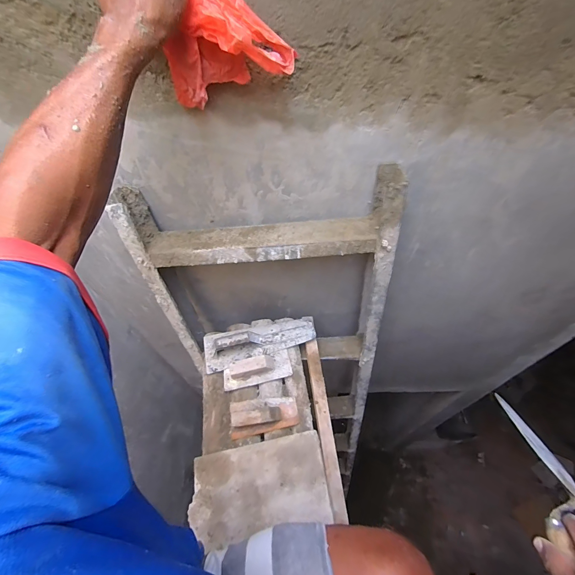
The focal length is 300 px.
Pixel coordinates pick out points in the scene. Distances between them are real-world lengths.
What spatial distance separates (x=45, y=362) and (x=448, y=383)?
1691mm

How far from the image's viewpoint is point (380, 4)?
35.9 cm

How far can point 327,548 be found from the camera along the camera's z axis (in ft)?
1.089

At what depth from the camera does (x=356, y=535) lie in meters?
0.338

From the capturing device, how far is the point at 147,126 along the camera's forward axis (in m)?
0.470

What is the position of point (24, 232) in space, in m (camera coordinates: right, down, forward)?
(-0.202, -0.042, 0.230)

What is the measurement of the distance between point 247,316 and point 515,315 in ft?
2.795

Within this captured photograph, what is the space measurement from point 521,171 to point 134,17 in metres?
0.631

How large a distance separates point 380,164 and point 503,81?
19.4 cm

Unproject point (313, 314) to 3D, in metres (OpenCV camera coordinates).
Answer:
(0.082, 0.084, 0.909)

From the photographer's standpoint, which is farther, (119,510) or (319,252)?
(319,252)

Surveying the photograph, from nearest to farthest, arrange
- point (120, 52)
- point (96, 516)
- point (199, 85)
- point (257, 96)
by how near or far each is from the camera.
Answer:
1. point (96, 516)
2. point (120, 52)
3. point (199, 85)
4. point (257, 96)

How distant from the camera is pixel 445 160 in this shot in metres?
0.524

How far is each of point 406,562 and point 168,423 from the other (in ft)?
3.680

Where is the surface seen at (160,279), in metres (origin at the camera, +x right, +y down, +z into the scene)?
(-0.260, -0.016, 0.611)

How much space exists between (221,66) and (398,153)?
0.310m

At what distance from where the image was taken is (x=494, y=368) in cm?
126.9

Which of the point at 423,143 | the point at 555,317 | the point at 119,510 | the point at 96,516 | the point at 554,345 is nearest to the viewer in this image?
the point at 96,516

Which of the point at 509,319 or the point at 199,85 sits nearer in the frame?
the point at 199,85

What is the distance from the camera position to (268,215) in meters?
0.614

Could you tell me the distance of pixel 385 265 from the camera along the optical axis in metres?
0.583

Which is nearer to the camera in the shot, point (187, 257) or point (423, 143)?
point (423, 143)

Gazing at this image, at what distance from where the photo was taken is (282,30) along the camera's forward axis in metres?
0.375
